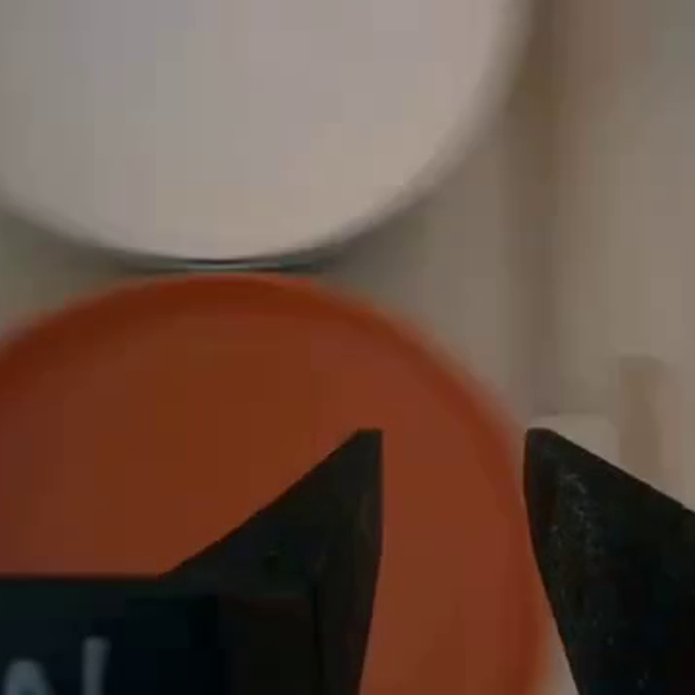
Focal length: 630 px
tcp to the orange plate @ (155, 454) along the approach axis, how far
8.8 centimeters

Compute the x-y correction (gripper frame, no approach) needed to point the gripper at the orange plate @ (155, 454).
9.5 centimeters to the left, 4.8 centimeters down

